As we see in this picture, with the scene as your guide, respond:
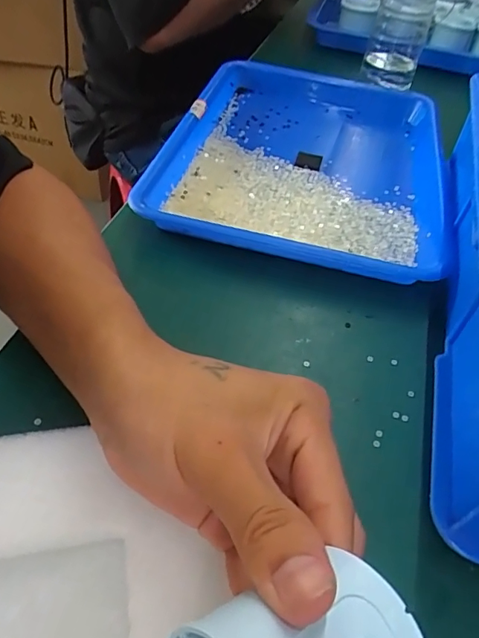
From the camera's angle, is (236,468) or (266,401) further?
(266,401)

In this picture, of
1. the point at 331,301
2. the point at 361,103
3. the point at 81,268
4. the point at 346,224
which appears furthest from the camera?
the point at 361,103

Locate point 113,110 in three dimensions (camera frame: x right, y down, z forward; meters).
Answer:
(-0.207, -0.342, 0.785)

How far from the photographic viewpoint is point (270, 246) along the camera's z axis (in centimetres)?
36.4

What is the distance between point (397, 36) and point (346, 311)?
1.267 feet

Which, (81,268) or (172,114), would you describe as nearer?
(81,268)

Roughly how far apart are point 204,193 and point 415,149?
238 millimetres

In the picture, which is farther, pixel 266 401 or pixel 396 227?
pixel 396 227

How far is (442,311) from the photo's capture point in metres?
0.33

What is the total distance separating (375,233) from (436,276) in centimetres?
7.6

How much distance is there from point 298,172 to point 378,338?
201 millimetres

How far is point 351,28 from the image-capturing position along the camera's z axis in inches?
25.51

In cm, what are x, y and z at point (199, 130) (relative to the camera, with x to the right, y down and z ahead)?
(-4.1, -19.4, 49.2)

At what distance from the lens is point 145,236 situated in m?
0.39

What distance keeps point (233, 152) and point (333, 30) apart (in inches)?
13.51

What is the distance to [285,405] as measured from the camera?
0.17 meters

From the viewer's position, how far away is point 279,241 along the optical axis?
0.35 meters

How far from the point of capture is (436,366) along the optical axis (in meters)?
0.30

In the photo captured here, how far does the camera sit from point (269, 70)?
564 millimetres

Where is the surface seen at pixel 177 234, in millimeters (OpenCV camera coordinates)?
(-50, -68, 387)

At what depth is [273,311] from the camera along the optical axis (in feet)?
1.22

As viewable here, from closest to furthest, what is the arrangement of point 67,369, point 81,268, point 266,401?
1. point 266,401
2. point 67,369
3. point 81,268
